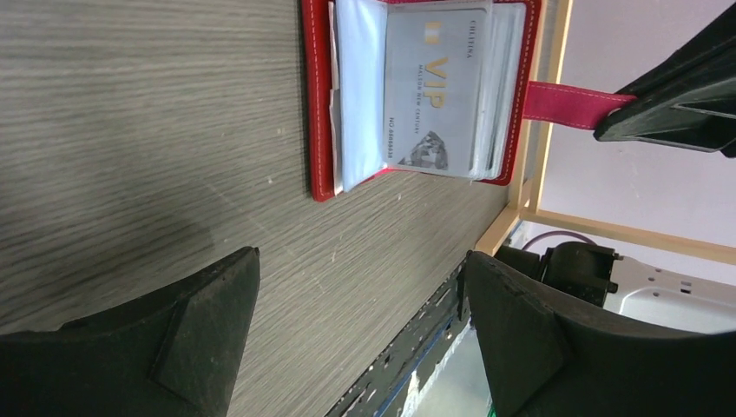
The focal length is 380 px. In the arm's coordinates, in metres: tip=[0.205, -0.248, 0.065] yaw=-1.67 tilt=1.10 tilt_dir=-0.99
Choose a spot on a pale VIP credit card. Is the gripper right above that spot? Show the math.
Pale VIP credit card: pixel (433, 38)
Where the gripper would land: (269, 231)
Gap right in the image ≈ 0.081 m
Gap up in the image ≈ 0.092 m
Image right, in the arm's axes = (cos(yaw), sin(yaw)) = (cos(-1.67), sin(-1.67)) = (-0.099, -0.995)
Image up, in the arm's axes = (-sin(yaw), cos(yaw)) = (0.995, -0.099)
Move = gap right * image right + gap up * image up = 0.081 * (-0.099, -0.995) + 0.092 * (0.995, -0.099) = (0.084, -0.090) m
Goal = tip + move = (0.205, -0.248) + (0.084, -0.090) = (0.289, -0.338) m
Length of the move = sqrt(0.084^2 + (-0.090)^2) = 0.123 m
Lined up (within 0.02 m)? 0.123 >= 0.02, so no
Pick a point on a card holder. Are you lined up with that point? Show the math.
Card holder: pixel (325, 180)
Where the gripper would land: (269, 231)
Gap right in the image ≈ 0.030 m
Gap up in the image ≈ 0.021 m
Image right, in the arm's axes = (cos(yaw), sin(yaw)) = (cos(-1.67), sin(-1.67)) = (-0.099, -0.995)
Image up, in the arm's axes = (-sin(yaw), cos(yaw)) = (0.995, -0.099)
Move = gap right * image right + gap up * image up = 0.030 * (-0.099, -0.995) + 0.021 * (0.995, -0.099) = (0.018, -0.032) m
Goal = tip + move = (0.205, -0.248) + (0.018, -0.032) = (0.223, -0.280) m
Length of the move = sqrt(0.018^2 + (-0.032)^2) = 0.037 m
Lined up (within 0.02 m)? 0.037 >= 0.02, so no
